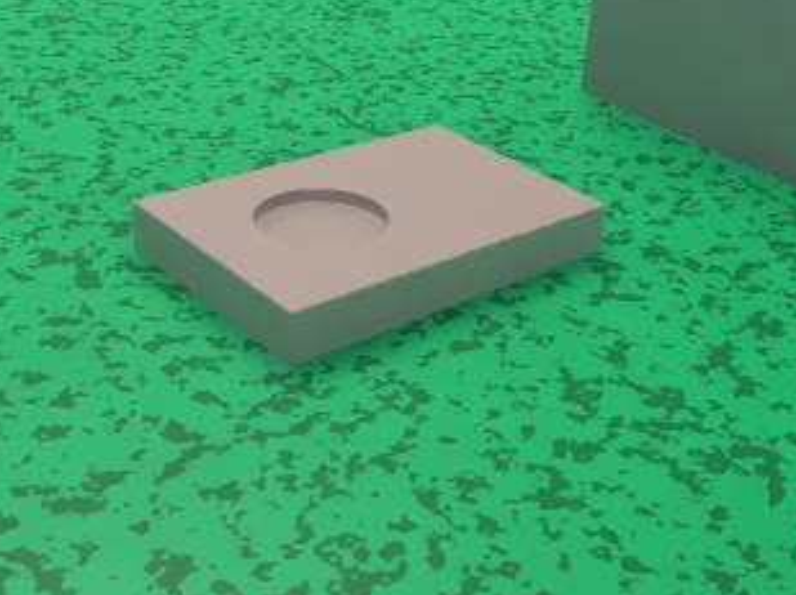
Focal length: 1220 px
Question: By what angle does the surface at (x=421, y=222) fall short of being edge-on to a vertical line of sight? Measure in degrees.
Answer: 90

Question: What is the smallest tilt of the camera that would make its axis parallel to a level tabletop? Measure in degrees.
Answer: 29

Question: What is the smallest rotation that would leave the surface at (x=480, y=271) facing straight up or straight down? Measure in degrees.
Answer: 90

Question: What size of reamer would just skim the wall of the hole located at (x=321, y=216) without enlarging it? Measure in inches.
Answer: 1.6

